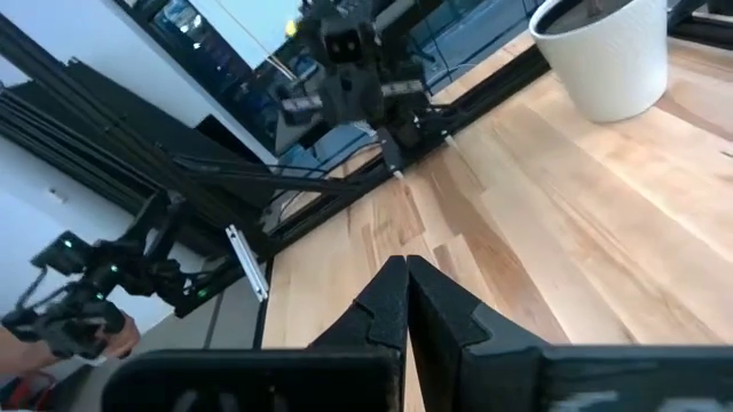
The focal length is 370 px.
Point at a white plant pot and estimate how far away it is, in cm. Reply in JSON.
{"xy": [607, 57], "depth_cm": 40.0}
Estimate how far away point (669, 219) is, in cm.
33.7
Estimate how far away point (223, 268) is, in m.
0.813
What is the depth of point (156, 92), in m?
2.999
